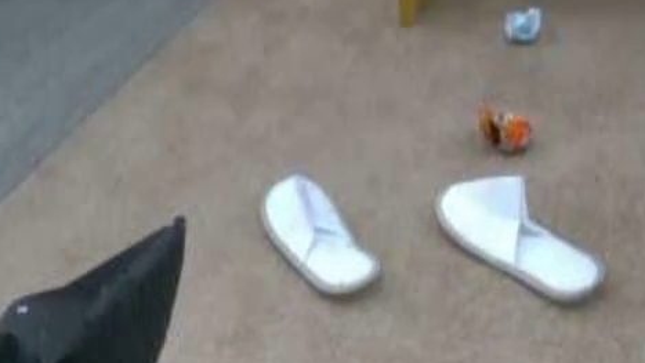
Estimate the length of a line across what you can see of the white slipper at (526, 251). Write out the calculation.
Physical size ~ 22.0 cm
Edges: (462, 182), (572, 301)
Size in the image = sqrt((572 - 462)**2 + (301 - 182)**2) = 162 px
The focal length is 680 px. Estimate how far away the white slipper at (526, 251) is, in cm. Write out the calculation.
Depth = focal length * physical size / size in the image = 680 * 22.0 / 162 = 92.3 cm
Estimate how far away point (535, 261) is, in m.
0.852
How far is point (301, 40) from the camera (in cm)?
152.5
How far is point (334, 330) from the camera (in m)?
0.817
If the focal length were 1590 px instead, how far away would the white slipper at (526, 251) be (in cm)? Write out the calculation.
Depth = focal length * physical size / size in the image = 1590 * 22.0 / 162 = 215.9 cm
